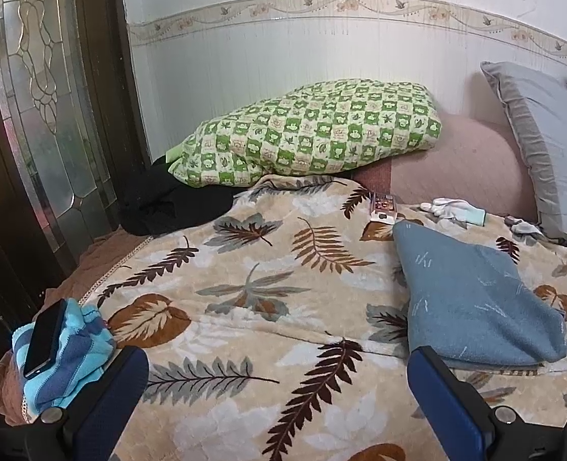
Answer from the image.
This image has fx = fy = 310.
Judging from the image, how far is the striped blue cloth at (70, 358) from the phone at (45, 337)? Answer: roughly 7.7cm
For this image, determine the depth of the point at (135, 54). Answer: roughly 102.1cm
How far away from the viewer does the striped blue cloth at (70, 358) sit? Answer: roughly 31.2cm
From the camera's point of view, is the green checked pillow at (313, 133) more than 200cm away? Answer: no
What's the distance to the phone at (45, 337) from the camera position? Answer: roughly 33.9cm
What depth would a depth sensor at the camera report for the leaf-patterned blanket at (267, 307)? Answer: roughly 47.7cm
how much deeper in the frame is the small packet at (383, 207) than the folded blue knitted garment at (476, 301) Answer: roughly 35.6cm
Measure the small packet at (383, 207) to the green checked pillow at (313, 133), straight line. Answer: roughly 24.3cm
